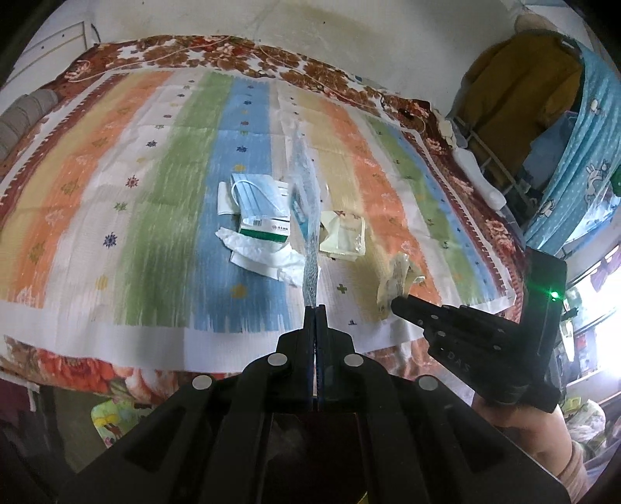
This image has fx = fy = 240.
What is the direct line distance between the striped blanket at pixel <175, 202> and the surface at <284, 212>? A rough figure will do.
The real-world distance between the striped blanket at pixel <175, 202> and the surface at <284, 212> is approximately 0.17 m.
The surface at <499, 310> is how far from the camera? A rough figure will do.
The distance from the camera to the surface at <499, 310> is 0.50 m.
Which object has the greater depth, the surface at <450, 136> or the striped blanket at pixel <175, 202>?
In this photo, of the surface at <450, 136> and the striped blanket at pixel <175, 202>, the more distant one is the surface at <450, 136>.
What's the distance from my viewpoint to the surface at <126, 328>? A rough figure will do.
The surface at <126, 328> sits 0.19 m from the camera.
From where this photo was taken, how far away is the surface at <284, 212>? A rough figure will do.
Measured from the camera, the surface at <284, 212> is 0.33 m away.
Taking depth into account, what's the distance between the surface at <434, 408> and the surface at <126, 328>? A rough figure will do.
The Euclidean distance from the surface at <434, 408> to the surface at <126, 328> measures 0.28 m.
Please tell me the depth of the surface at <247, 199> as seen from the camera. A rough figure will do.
The z-distance from the camera to the surface at <247, 199> is 0.30 m.
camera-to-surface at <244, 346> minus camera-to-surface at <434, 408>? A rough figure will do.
The difference in camera distance, the surface at <244, 346> minus the surface at <434, 408>, is 0.19 m.
